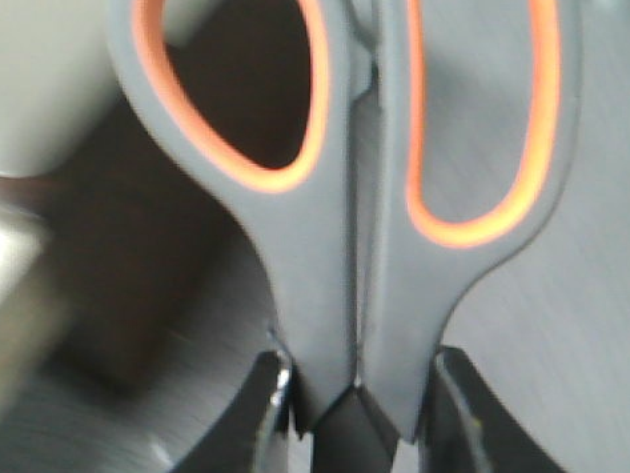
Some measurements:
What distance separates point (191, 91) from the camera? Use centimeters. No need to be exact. 25cm
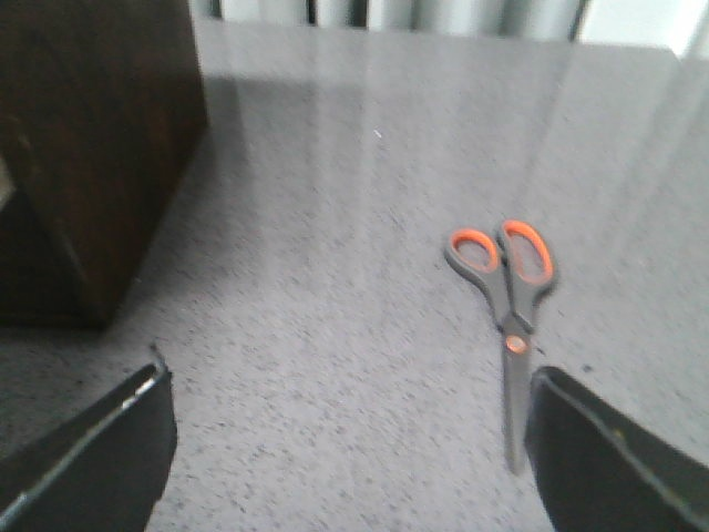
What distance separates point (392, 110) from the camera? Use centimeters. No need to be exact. 55cm
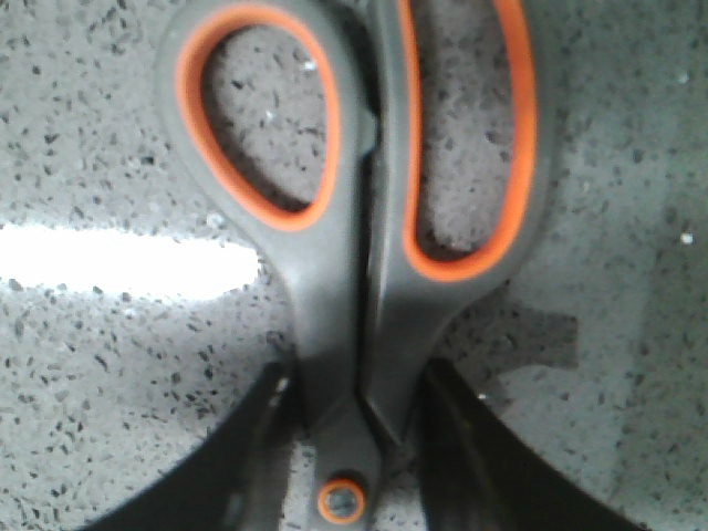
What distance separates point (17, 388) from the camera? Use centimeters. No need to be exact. 13cm
